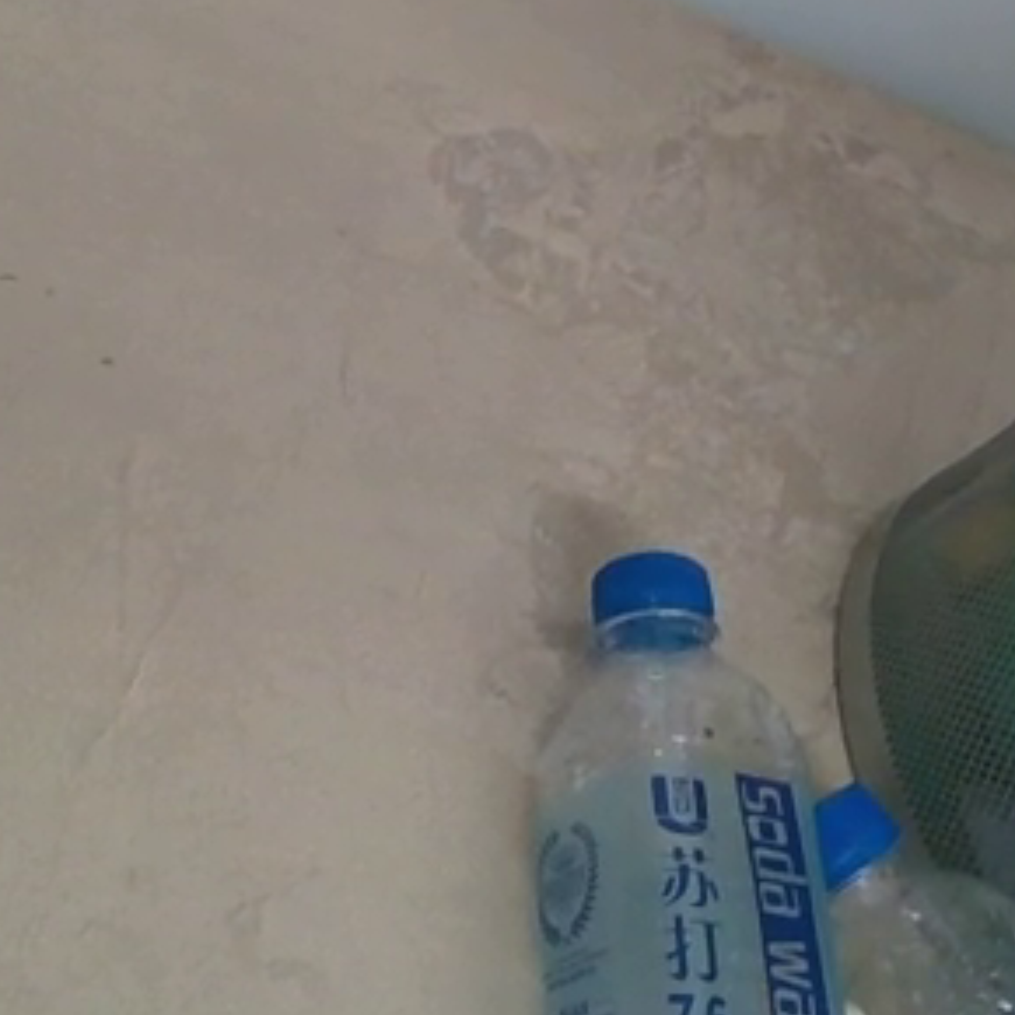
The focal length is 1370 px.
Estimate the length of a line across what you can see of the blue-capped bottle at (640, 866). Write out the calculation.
True size: about 6.5 cm
Edges: (537, 877), (815, 849)
Apparent size = sqrt((815 - 537)^2 + (877 - 849)^2) = 279 px
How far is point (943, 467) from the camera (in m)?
0.501
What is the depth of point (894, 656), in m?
0.409
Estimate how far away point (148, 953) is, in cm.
29.3
